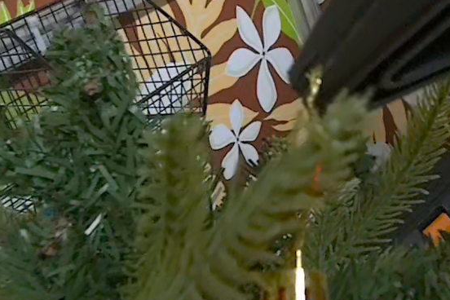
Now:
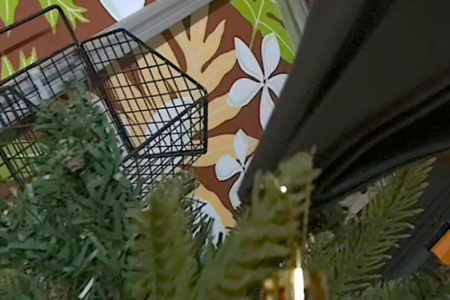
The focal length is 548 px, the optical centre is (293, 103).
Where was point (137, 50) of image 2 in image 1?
[140, 6]
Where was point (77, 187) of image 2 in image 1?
[90, 115]
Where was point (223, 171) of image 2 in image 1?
[217, 140]
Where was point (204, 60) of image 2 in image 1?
[204, 26]
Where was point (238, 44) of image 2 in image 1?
[239, 13]
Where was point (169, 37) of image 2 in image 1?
out of view
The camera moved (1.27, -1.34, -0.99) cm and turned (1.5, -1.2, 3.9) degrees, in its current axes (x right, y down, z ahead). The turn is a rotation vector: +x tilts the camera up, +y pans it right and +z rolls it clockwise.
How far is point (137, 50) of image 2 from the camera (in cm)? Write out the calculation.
In image 1: (140, 6)
Lens distortion: small, but non-square pixels can throw off triangulation
Depth ~ 63.1 cm
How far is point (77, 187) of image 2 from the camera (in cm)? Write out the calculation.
In image 1: (90, 115)
Lens distortion: small, but non-square pixels can throw off triangulation
Depth ~ 18.0 cm
